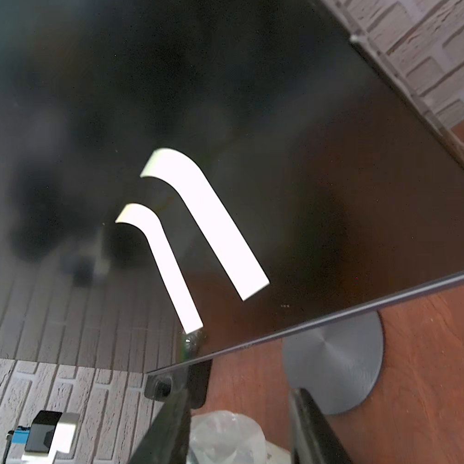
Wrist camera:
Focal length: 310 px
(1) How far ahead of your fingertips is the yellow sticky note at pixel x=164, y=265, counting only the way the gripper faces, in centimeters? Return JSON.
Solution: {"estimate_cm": 8.0}
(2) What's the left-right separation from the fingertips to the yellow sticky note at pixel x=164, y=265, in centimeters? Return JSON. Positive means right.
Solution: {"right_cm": -4.2}
